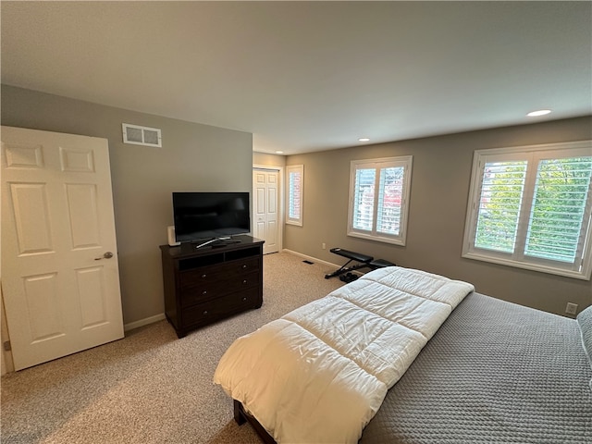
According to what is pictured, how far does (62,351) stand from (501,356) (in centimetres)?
339

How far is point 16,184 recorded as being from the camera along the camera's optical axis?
1.77 metres

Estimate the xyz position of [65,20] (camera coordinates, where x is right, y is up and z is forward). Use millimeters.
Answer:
(-1116, 973, 1100)

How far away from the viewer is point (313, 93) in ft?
6.23

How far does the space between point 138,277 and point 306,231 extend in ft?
11.0

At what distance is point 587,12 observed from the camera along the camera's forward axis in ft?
3.28

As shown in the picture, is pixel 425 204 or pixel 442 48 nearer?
pixel 442 48

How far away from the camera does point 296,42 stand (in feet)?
4.07

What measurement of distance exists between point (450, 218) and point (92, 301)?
4.33m

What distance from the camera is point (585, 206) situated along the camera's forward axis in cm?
234

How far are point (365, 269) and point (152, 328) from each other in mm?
3380

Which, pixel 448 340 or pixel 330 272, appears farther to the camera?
pixel 330 272

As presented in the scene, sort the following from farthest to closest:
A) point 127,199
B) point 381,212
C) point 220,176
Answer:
1. point 381,212
2. point 220,176
3. point 127,199

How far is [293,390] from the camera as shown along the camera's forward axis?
1.06m

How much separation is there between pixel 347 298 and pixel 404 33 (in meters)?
1.71

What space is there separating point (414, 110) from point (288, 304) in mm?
2734

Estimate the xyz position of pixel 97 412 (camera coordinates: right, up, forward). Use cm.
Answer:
(-138, -132, 158)

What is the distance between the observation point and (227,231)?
2896 millimetres

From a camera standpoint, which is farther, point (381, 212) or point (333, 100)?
point (381, 212)

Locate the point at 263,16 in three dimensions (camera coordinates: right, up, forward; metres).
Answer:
(-0.15, 0.95, 1.05)

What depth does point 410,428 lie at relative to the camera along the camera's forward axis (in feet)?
2.79

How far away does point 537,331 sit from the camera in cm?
146

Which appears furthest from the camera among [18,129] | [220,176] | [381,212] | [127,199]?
[381,212]
